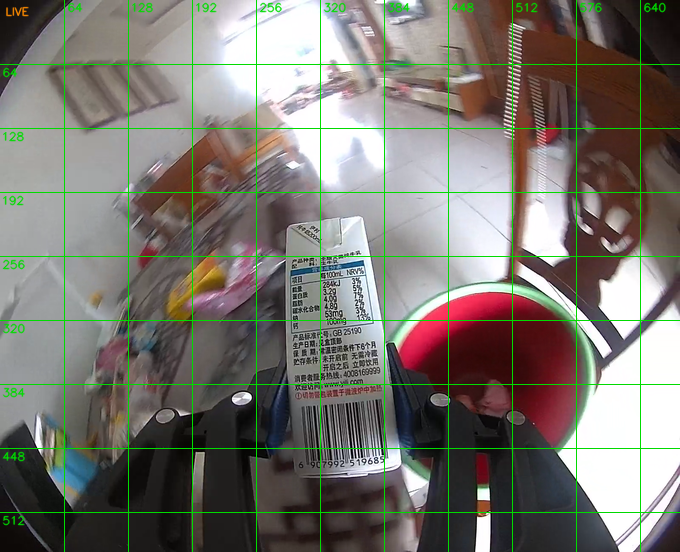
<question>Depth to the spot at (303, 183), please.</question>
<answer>Roughly 0.516 meters from the viewpoint.</answer>
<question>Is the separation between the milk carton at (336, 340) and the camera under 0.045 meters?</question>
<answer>no</answer>
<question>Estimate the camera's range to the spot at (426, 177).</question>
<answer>That's 1.560 meters.</answer>
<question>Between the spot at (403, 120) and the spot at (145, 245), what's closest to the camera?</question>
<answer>The spot at (145, 245) sits closer.</answer>
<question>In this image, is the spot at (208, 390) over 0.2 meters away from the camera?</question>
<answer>yes</answer>
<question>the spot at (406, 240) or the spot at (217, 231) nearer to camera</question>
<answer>The spot at (217, 231) is in front.</answer>
